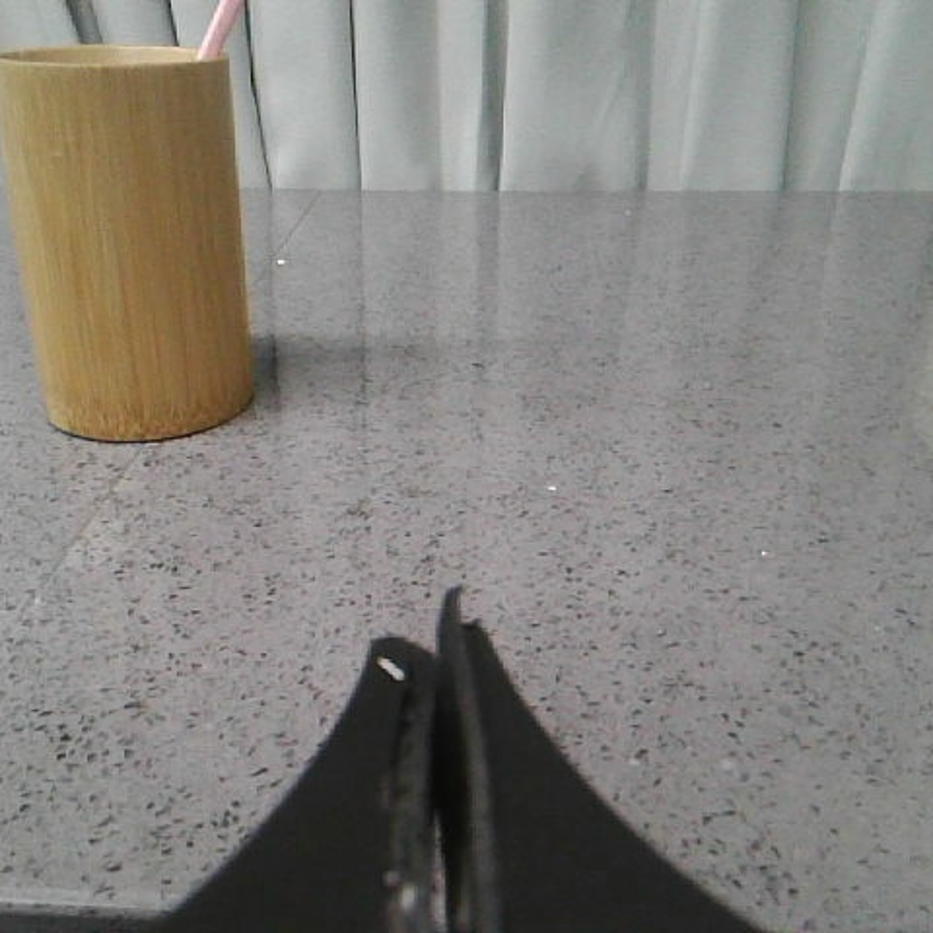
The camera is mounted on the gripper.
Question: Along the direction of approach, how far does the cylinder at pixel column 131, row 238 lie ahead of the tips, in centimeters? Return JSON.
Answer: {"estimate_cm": 22.6}

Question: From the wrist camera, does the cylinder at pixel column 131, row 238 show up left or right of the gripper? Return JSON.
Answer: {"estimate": "left"}

